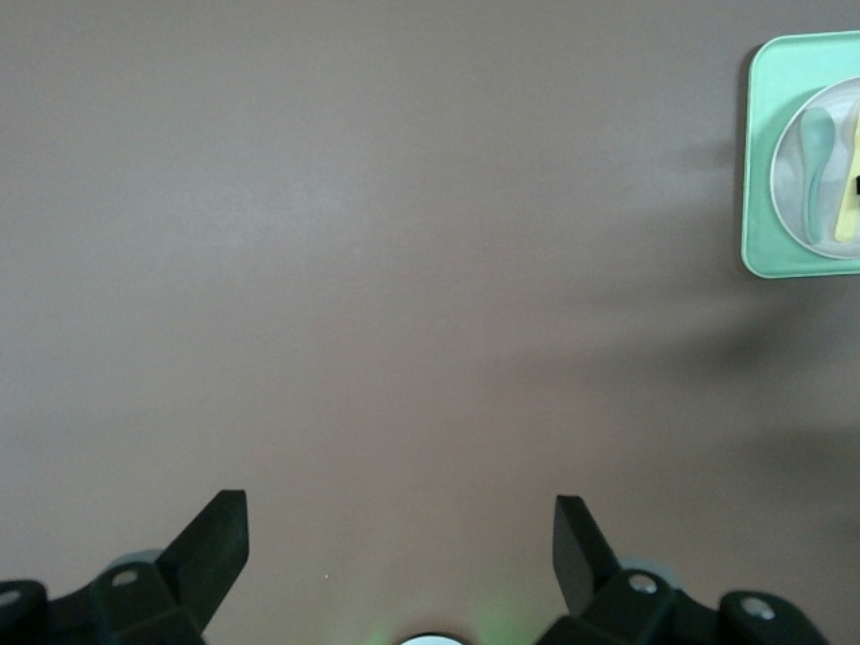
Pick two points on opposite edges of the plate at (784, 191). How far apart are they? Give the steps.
Physical size ≈ 17.6 cm
Edge pixels: (814, 94), (814, 251)
Size in the image = 251 - 94 = 157 px
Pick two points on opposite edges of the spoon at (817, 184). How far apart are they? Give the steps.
Physical size ≈ 15.0 cm
Edge pixels: (817, 108), (817, 242)
Size in the image = 242 - 108 = 134 px
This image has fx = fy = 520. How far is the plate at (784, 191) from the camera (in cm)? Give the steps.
Depth = focal length × physical size / size in the image = 520 × 17.6 / 157 = 58.3 cm
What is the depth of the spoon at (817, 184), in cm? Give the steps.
Depth = focal length × physical size / size in the image = 520 × 15.0 / 134 = 58.2 cm
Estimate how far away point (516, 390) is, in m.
0.646
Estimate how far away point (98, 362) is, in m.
0.649
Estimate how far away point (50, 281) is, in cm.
63.5
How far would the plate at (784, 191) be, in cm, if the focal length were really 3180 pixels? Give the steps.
Depth = focal length × physical size / size in the image = 3180 × 17.6 / 157 = 356.5 cm
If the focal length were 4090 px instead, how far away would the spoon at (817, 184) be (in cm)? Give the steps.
Depth = focal length × physical size / size in the image = 4090 × 15.0 / 134 = 457.8 cm
